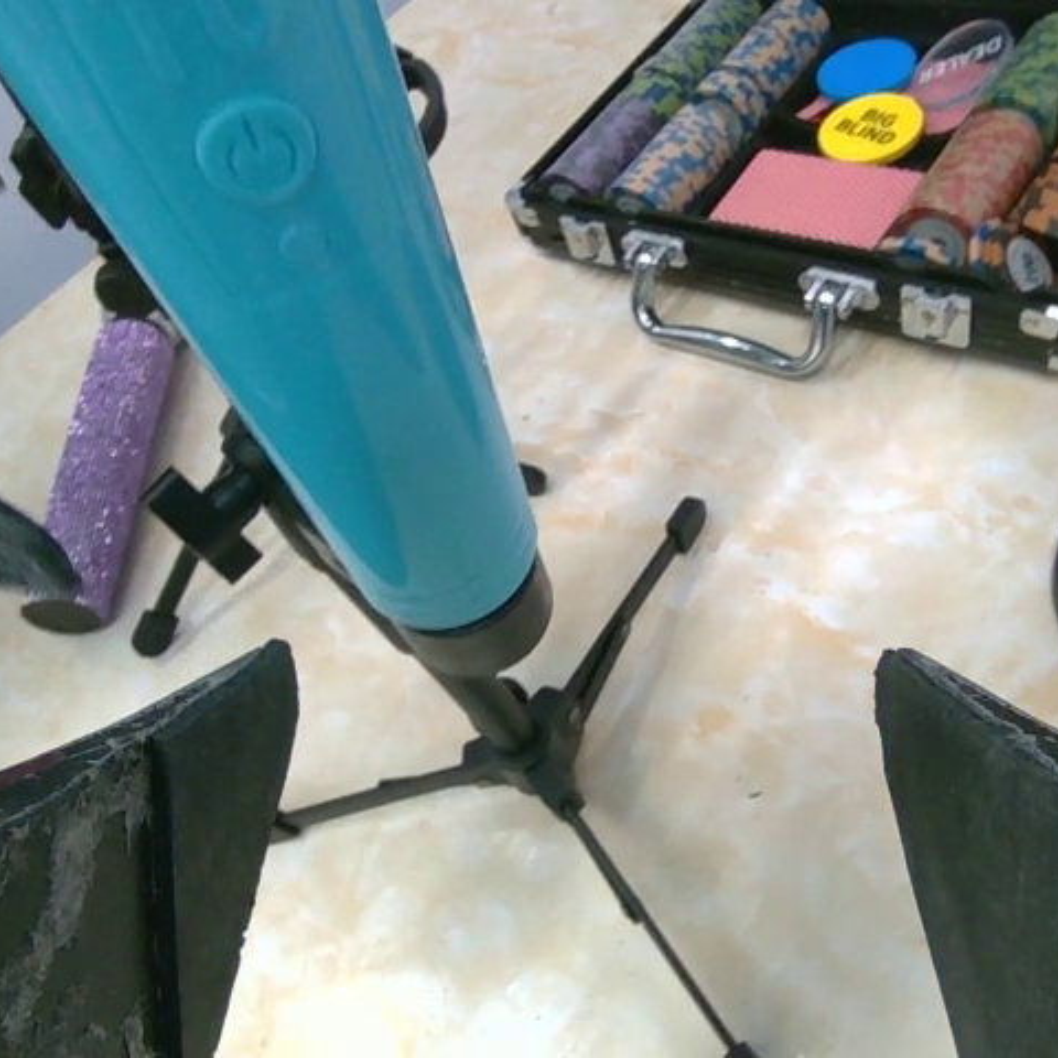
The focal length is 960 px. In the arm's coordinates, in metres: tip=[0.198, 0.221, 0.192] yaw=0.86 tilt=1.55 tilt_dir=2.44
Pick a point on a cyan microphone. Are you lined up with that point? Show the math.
Cyan microphone: pixel (316, 287)
Spot straight below the gripper: (764, 971)
Gap right in the image ≈ -0.009 m
Gap up in the image ≈ 0.009 m
Image right, in the arm's axes = (cos(yaw), sin(yaw)) = (cos(0.86), sin(0.86)) = (0.652, 0.758)
Image up, in the arm's axes = (-sin(yaw), cos(yaw)) = (-0.758, 0.652)
Move = gap right × image right + gap up × image up = -0.009 × (0.652, 0.758) + 0.009 × (-0.758, 0.652) = (-0.013, -0.001) m
Target = tip + move = (0.198, 0.221) + (-0.013, -0.001) = (0.185, 0.220) m
Distance to move = √((-0.013)² + (-0.001)²) = 0.013 m
Lined up (within 0.02 m)? 0.013 < 0.02, so yes
